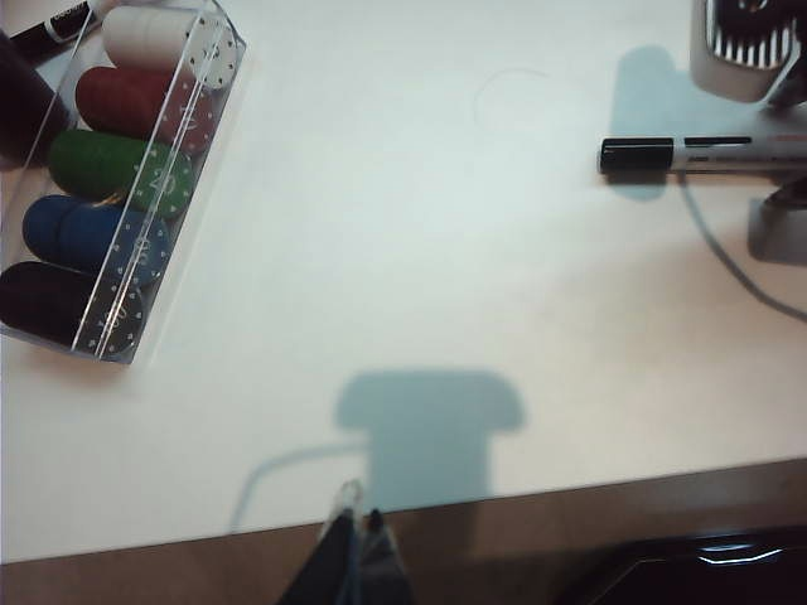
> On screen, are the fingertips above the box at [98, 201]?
no
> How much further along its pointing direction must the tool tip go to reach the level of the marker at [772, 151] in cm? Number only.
18.9
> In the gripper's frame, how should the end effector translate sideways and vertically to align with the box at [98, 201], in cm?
16.3 to the left, 2.2 down
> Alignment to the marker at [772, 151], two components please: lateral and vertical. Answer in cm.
16.4 to the right, 1.6 up
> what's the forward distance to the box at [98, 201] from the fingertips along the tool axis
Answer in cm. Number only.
23.2
